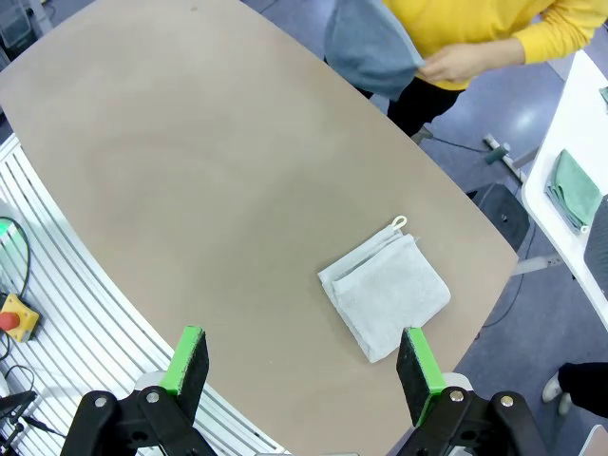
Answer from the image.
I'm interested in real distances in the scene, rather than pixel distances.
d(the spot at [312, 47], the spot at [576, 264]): 172 cm
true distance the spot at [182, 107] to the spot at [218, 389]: 50 cm
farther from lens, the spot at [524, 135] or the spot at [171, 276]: The spot at [524, 135]
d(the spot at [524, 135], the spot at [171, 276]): 239 cm
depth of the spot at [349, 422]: 52 cm
